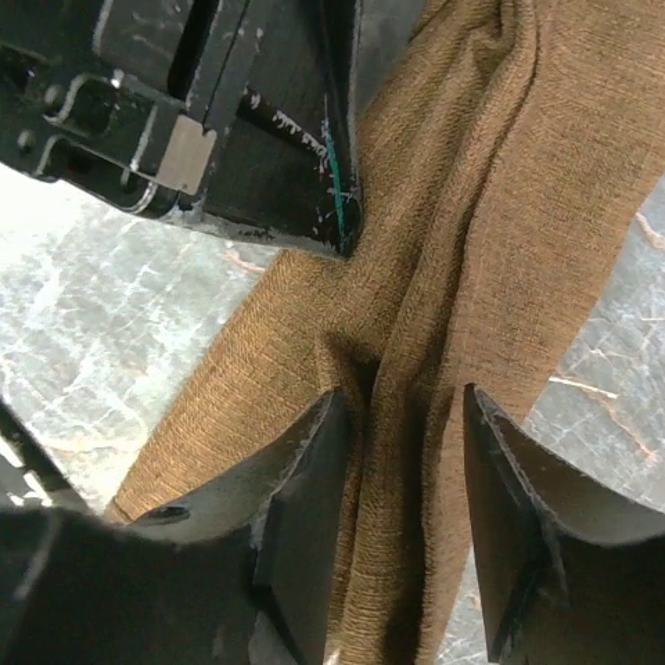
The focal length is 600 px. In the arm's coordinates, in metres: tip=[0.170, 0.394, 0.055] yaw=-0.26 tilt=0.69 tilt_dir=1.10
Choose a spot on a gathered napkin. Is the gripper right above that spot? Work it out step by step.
Gathered napkin: at (522, 125)
Going straight down, the gripper lands at: (395, 383)
Gap right in the image ≈ 0.038 m
Gap up in the image ≈ 0.070 m
Image right, in the arm's axes = (cos(yaw), sin(yaw)) = (cos(-0.26), sin(-0.26)) = (0.966, -0.257)
Image up, in the arm's axes = (-sin(yaw), cos(yaw)) = (0.257, 0.966)
Move = gap right × image right + gap up × image up = 0.038 × (0.966, -0.257) + 0.070 × (0.257, 0.966) = (0.055, 0.058) m
New position = tip + move = (0.170, 0.394) + (0.055, 0.058) = (0.225, 0.452) m
Distance to move = √(0.055² + 0.058²) = 0.080 m
Lined up (within 0.02 m)? 0.080 ≥ 0.02, so no
